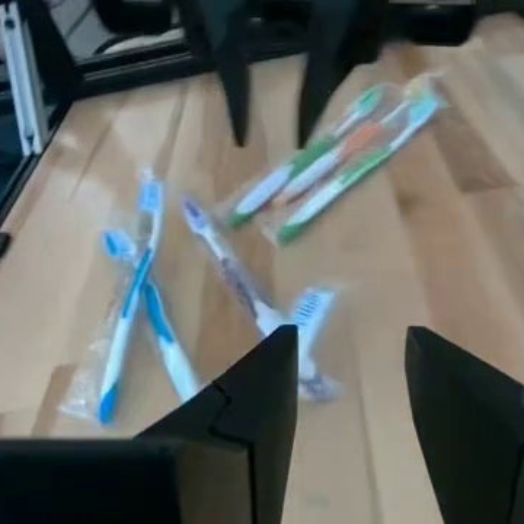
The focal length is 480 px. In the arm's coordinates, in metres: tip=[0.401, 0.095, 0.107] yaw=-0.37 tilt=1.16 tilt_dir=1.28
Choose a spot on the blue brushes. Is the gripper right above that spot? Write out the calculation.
Blue brushes: pixel (131, 299)
Where the gripper would land: (387, 518)
Offset right in the image ≈ -0.139 m
Offset up in the image ≈ 0.125 m
Image right, in the arm's axes = (cos(yaw), sin(yaw)) = (cos(-0.37), sin(-0.37)) = (0.932, -0.362)
Image up, in the arm's axes = (-sin(yaw), cos(yaw)) = (0.362, 0.932)
Move = offset right · image right + offset up · image up = -0.139 · (0.932, -0.362) + 0.125 · (0.362, 0.932) = (-0.084, 0.167) m
Target = tip + move = (0.401, 0.095) + (-0.084, 0.167) = (0.317, 0.262) m
Distance to move = √((-0.084)² + 0.167²) = 0.187 m
Lined up (within 0.02 m)? 0.187 ≥ 0.02, so no
